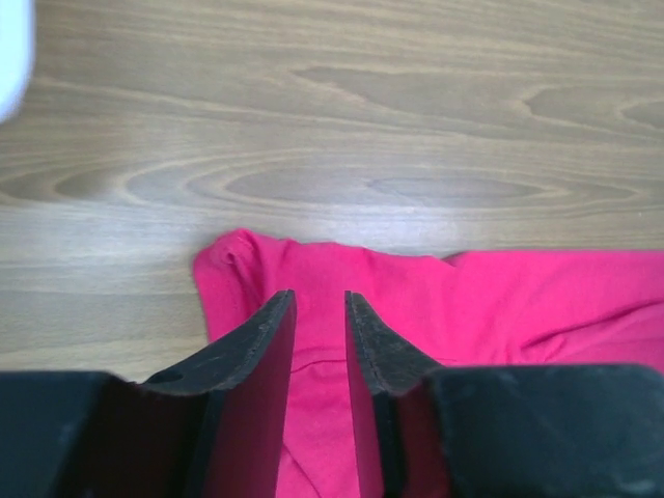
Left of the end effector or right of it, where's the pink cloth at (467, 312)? right
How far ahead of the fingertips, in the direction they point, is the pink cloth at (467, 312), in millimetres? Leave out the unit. 75
